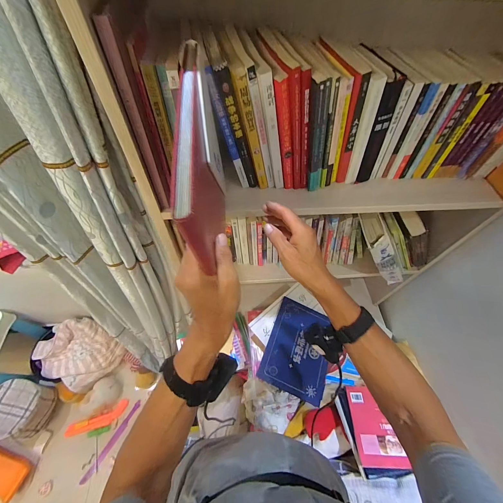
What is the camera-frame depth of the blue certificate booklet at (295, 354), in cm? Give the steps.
Edges: (317, 311), (288, 393)
Physical size parallel to the image plane ≈ 31.3 cm
Size in pixels = √((317 − 288)² + (393 − 311)²) = 87 px
Focal length ≈ 250 px
Depth = focal length × physical size ÷ size in pixels = 250 × 31.3 ÷ 87 = 89.9 cm
